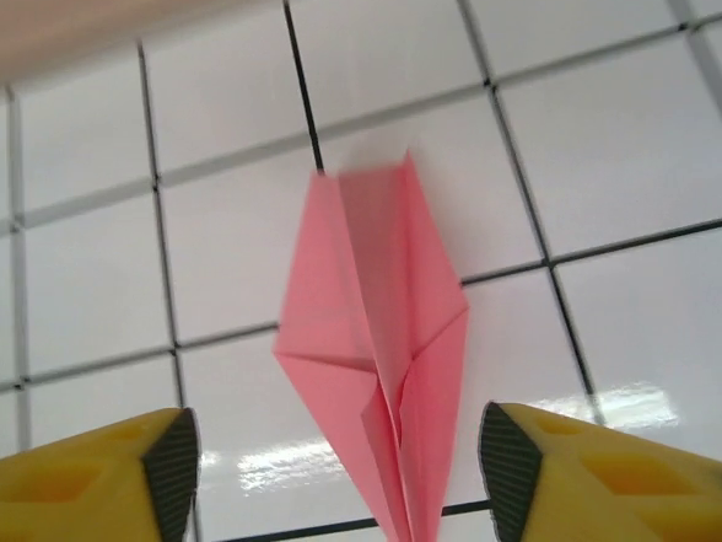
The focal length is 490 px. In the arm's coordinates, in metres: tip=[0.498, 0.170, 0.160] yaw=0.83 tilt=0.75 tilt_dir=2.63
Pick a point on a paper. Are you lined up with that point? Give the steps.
Paper: at (371, 339)
Going straight down, the gripper lands at: (399, 404)
Offset right in the image ≈ -0.010 m
Offset up in the image ≈ 0.027 m
Image right, in the arm's axes = (cos(yaw), sin(yaw)) = (cos(0.83), sin(0.83)) = (0.675, 0.738)
Image up, in the arm's axes = (-sin(yaw), cos(yaw)) = (-0.738, 0.675)
Move = offset right × image right + offset up × image up = -0.010 × (0.675, 0.738) + 0.027 × (-0.738, 0.675) = (-0.027, 0.011) m
New position = tip + move = (0.498, 0.170) + (-0.027, 0.011) = (0.471, 0.181) m
Distance to move = √((-0.027)² + 0.011²) = 0.029 m
Lined up (within 0.02 m)? 0.029 ≥ 0.02, so no
